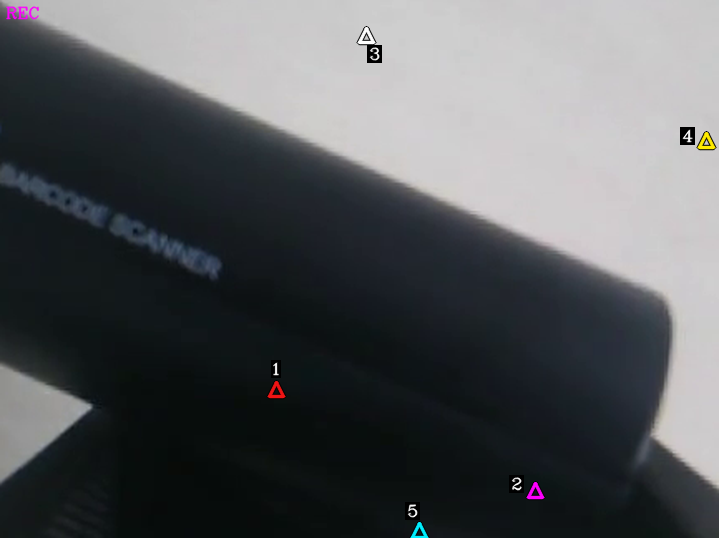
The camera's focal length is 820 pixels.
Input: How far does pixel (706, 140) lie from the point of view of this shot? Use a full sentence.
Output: Looking through the camera, pixel (706, 140) is about 27.5 cm away.
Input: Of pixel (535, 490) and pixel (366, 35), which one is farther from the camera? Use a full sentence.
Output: In this photo, of pixel (366, 35) and pixel (535, 490), the more distant one is pixel (366, 35).
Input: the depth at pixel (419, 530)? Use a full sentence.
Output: In this image, the depth of pixel (419, 530) is roughly 8.3 cm.
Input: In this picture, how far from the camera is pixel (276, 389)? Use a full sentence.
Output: The photo places pixel (276, 389) at a depth of 8.7 cm.
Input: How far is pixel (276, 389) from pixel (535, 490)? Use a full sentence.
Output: The vector from pixel (276, 389) to pixel (535, 490) has a length of 2.9 cm.
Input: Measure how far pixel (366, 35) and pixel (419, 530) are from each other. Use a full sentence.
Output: Measured point to point, pixel (366, 35) and pixel (419, 530) are 21.6 cm apart.
